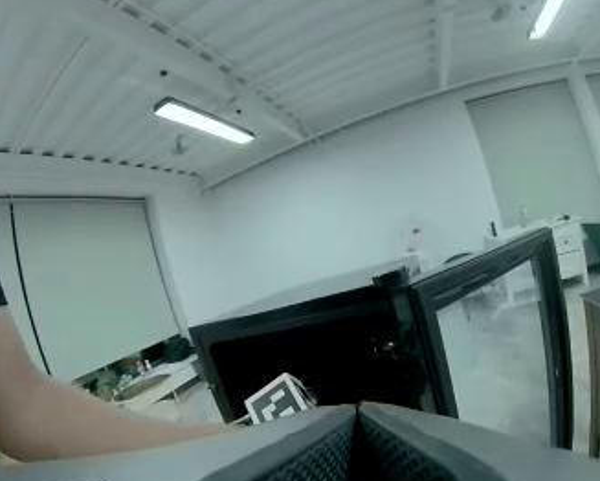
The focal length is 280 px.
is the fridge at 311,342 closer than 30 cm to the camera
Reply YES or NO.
NO

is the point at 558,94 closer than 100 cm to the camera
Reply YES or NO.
NO

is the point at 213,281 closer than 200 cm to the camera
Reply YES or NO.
NO

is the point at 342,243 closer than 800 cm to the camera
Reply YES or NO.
YES

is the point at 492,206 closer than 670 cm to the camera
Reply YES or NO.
YES

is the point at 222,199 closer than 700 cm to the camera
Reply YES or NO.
YES

